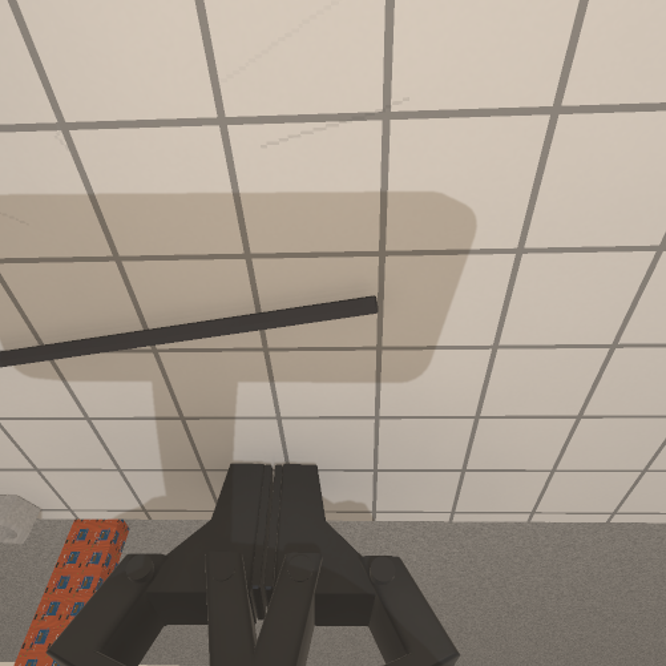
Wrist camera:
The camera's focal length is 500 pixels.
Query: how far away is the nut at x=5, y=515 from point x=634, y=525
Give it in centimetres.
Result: Best guess: 249.9 cm.
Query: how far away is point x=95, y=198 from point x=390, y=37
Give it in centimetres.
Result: Best guess: 4.3 cm.
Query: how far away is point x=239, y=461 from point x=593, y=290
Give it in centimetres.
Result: Best guess: 7.9 cm.
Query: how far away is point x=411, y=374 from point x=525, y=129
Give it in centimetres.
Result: Best guess: 4.6 cm.
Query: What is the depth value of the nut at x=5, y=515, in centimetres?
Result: 12.3 cm from the camera.
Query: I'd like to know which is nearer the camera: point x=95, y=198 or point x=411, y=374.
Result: Point x=95, y=198 is closer to the camera.
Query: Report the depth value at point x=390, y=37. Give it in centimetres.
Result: Depth: 5.4 cm.
